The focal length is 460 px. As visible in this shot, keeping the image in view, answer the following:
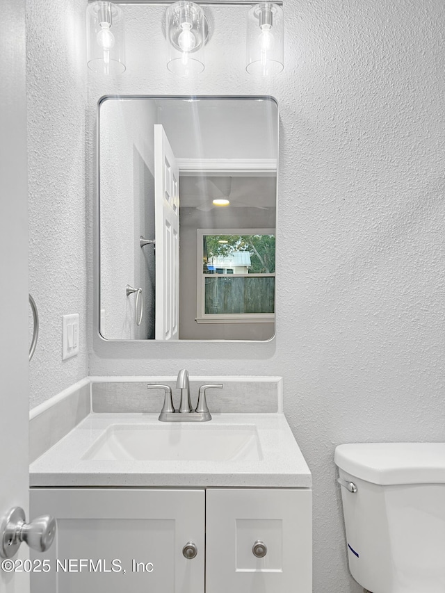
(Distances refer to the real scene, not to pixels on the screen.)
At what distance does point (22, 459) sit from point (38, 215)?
68 centimetres

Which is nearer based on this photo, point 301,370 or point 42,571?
point 42,571

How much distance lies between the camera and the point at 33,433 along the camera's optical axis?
3.45 feet

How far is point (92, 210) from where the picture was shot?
1.51 meters

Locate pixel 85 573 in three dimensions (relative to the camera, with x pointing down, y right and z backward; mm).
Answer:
(583, -287, -971)

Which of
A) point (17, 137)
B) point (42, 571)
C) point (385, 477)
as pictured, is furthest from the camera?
point (385, 477)

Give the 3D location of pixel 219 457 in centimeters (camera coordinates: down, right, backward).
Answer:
(45, -1, -129)

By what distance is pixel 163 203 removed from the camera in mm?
1490

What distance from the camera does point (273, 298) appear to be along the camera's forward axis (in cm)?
150

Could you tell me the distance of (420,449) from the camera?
1.43 metres

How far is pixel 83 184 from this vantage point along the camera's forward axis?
4.85 ft

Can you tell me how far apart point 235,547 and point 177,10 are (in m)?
1.50

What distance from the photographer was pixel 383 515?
130 centimetres

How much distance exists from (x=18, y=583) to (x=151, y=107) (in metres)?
1.34

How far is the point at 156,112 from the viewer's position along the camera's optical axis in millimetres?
1509

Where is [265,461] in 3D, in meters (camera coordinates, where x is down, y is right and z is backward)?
(0.38, 0.10, -1.05)

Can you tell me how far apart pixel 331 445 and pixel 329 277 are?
21.6 inches

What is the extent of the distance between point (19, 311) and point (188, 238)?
0.95 metres

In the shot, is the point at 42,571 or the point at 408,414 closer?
the point at 42,571

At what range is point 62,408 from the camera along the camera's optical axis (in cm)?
124

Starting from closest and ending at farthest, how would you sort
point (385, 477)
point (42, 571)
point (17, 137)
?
1. point (17, 137)
2. point (42, 571)
3. point (385, 477)

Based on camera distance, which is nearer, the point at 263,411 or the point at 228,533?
the point at 228,533

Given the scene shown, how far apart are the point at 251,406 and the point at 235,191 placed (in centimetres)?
70
